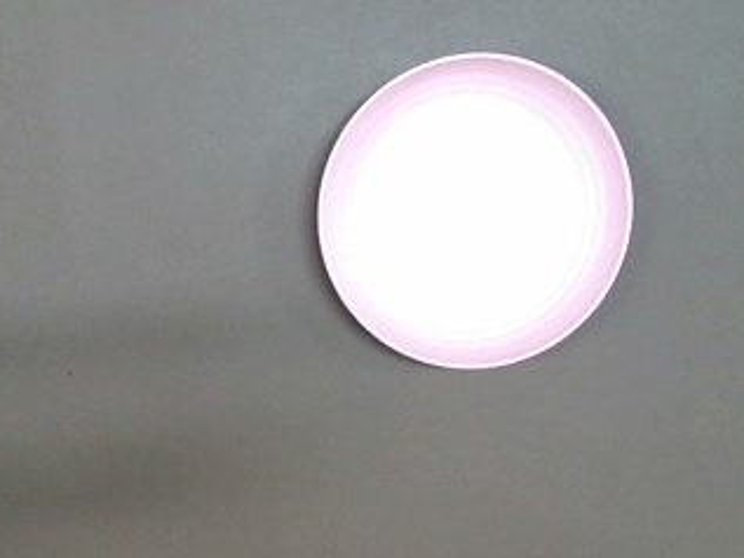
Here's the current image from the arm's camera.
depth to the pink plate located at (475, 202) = 0.582 m
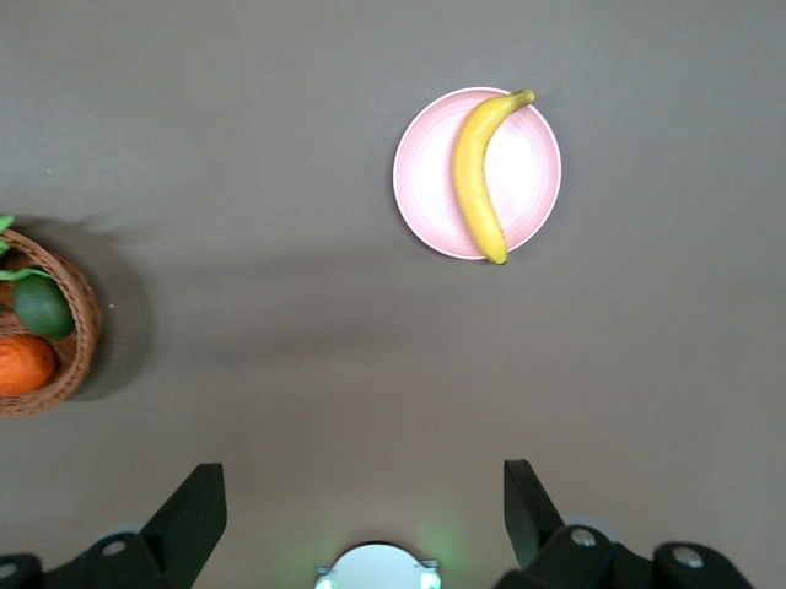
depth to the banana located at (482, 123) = 0.528 m
